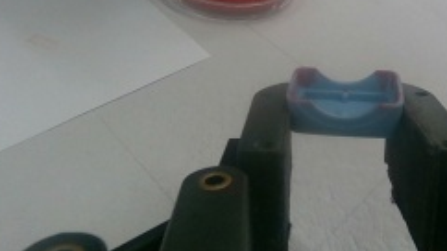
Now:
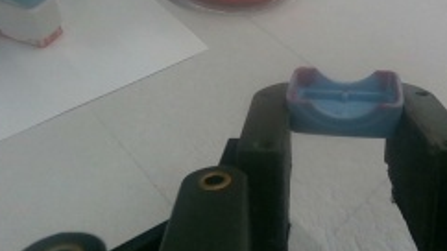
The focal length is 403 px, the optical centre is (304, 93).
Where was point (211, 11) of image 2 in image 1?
[212, 20]
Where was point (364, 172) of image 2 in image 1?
[362, 174]
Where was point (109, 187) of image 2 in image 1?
[116, 190]
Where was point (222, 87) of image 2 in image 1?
[224, 93]
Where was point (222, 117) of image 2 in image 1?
[224, 121]
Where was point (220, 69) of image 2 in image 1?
[222, 75]
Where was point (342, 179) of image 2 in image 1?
[341, 181]
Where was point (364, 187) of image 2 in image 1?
[362, 188]
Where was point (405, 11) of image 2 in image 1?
[401, 18]
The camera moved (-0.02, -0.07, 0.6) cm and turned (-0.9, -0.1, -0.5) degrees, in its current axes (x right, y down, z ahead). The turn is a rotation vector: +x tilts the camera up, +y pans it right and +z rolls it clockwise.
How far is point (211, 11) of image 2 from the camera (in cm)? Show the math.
In image 1: (212, 20)
Lens distortion: small
With the camera's turn undone = (212, 20) rotated by (0.9, 0.1, 0.5) degrees = (213, 13)
Shift in x = 213 - 211 = 2 px, too small to triangulate
Depth by eye ≈ 21.4 cm
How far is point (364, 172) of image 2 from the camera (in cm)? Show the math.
In image 1: (362, 174)
Lens distortion: small
With the camera's turn undone = (362, 174) rotated by (0.9, 0.1, 0.5) degrees = (362, 168)
Shift in y = 168 - 172 = -4 px, too small to triangulate
Depth by eye ≈ 15.8 cm
